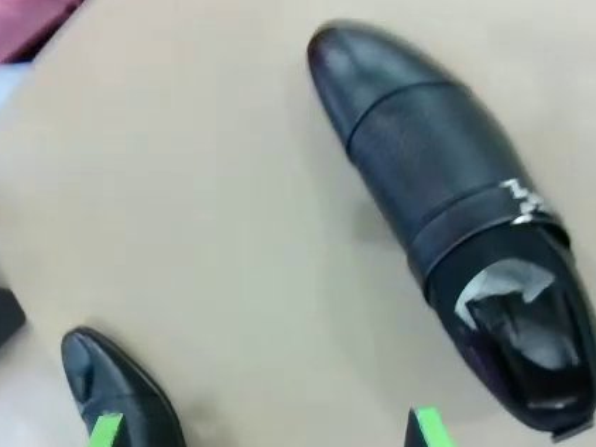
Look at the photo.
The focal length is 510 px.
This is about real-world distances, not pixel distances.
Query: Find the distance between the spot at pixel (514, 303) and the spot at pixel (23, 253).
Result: Between the spot at pixel (514, 303) and the spot at pixel (23, 253), the distance is 42.7 cm.
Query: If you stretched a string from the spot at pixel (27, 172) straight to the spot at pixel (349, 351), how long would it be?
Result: The 3D distance between the spot at pixel (27, 172) and the spot at pixel (349, 351) comes to 33.0 cm.
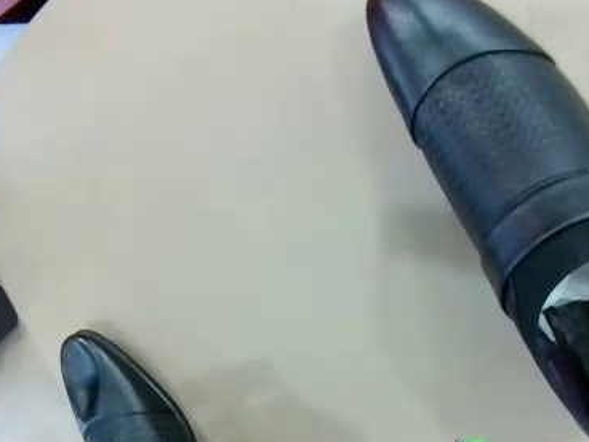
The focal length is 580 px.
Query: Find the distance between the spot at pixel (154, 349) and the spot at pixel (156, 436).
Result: Between the spot at pixel (154, 349) and the spot at pixel (156, 436), the distance is 6.4 cm.
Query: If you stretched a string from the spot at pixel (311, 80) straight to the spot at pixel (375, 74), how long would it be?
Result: The 3D distance between the spot at pixel (311, 80) and the spot at pixel (375, 74) comes to 3.8 cm.
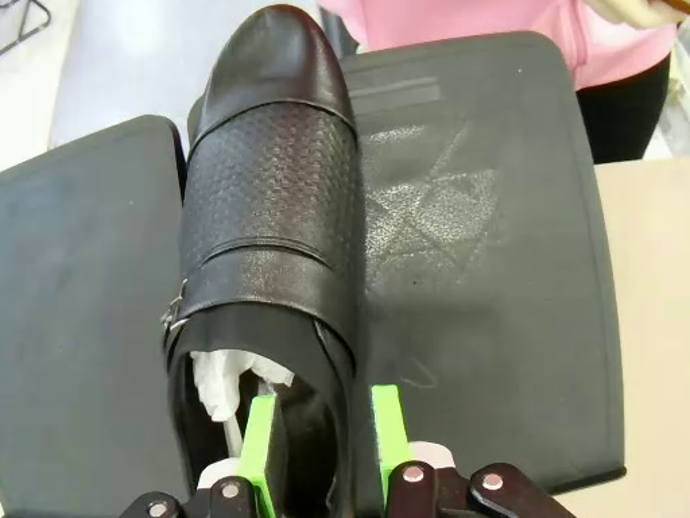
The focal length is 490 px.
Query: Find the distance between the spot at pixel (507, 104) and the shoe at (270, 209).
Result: Between the spot at pixel (507, 104) and the shoe at (270, 209), the distance is 14.2 cm.
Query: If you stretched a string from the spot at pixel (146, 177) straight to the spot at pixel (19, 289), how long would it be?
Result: The 3D distance between the spot at pixel (146, 177) and the spot at pixel (19, 289) comes to 11.9 cm.
